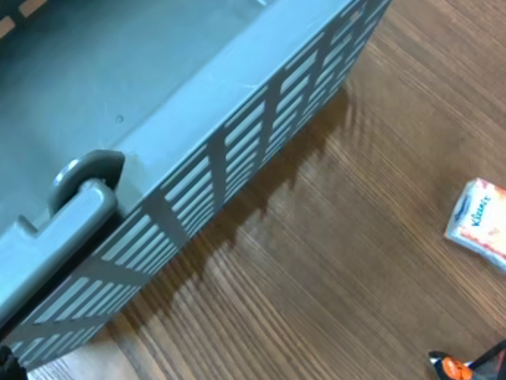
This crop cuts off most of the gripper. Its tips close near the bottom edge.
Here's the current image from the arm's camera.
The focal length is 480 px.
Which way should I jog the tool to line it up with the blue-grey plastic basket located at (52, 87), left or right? left
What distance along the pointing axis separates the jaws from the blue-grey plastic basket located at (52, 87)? 13 in
